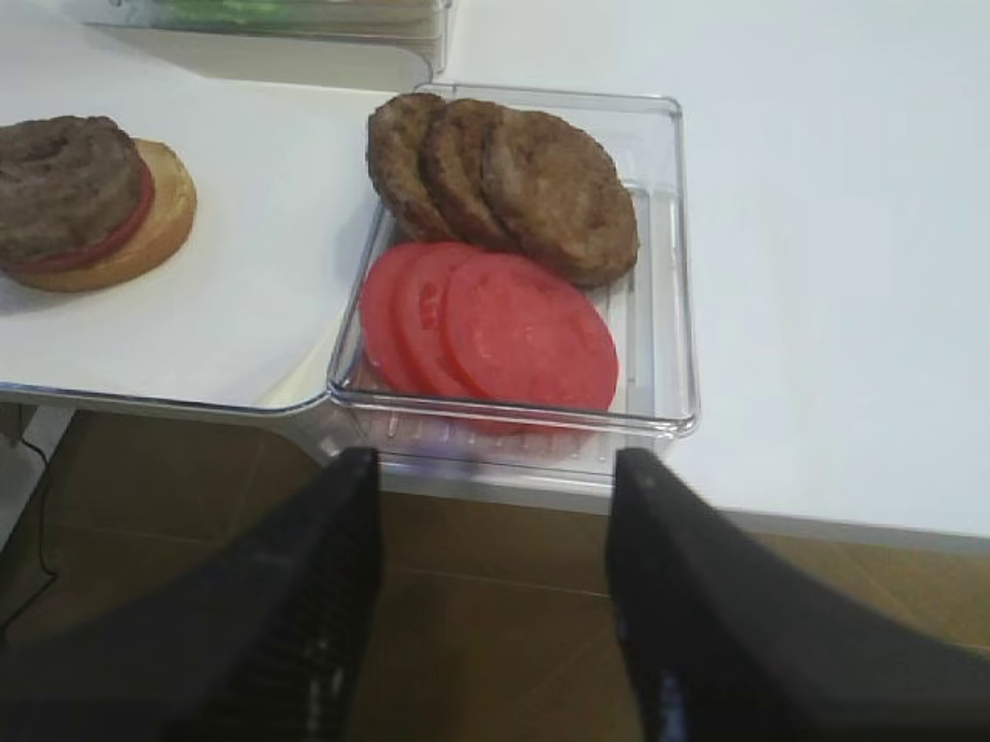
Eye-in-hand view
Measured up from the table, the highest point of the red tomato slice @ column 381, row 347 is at 0.050 meters.
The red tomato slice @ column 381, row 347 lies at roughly 0.283 meters from the camera.
